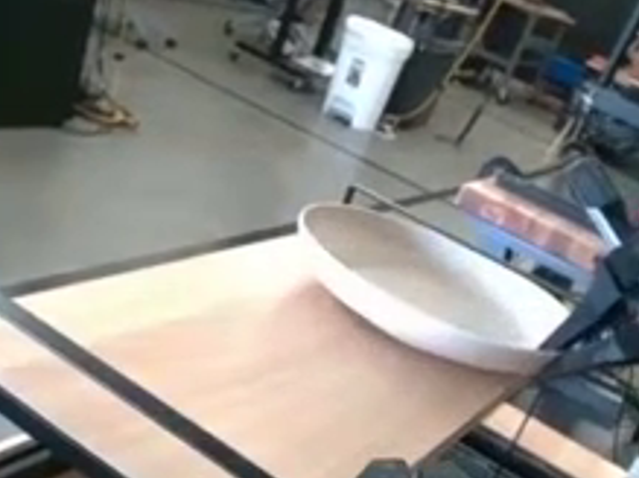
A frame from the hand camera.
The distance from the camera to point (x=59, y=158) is 3.76 m.
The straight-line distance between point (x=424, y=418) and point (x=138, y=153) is 3.81 m.
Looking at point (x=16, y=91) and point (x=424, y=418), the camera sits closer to point (x=424, y=418).
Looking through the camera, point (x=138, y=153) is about 4.17 m away.
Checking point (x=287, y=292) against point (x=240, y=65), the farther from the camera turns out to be point (x=240, y=65).
